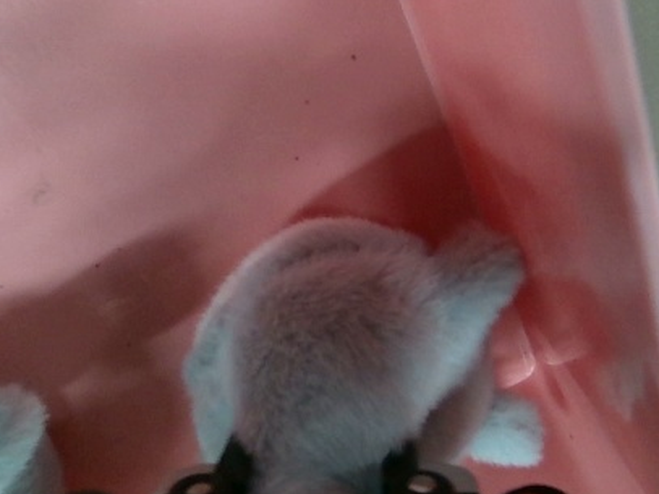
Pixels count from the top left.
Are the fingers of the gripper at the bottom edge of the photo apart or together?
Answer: The gripper is open, with its fingers apart.
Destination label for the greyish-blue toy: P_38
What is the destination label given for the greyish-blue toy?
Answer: The destination label for the greyish-blue toy is P_38.
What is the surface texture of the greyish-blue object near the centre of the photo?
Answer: Soft and furry
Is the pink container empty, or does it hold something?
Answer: It holds something
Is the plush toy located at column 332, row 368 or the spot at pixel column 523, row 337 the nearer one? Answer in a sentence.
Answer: The plush toy located at column 332, row 368 is closer to the camera.
